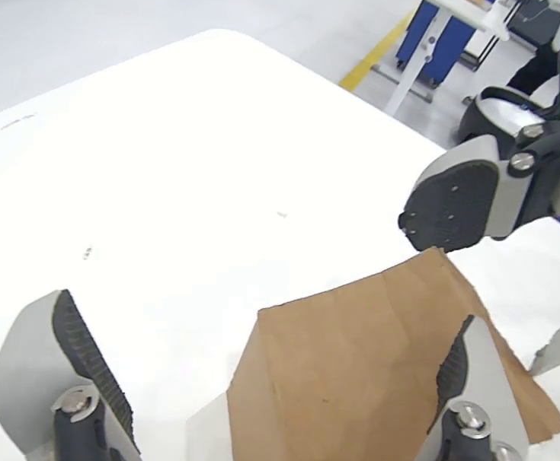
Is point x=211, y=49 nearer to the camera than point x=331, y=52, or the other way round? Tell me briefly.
That would be point x=211, y=49.
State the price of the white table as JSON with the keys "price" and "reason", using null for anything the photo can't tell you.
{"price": null, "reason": "The photo doesn't show what the table cost."}
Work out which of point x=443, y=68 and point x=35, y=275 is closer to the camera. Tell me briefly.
That's point x=35, y=275.
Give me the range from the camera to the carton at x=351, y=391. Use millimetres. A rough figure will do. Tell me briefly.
Looks like 122 millimeters.
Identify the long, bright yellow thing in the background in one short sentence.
It is a yellow stripe on the floor.
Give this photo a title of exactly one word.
Grippers
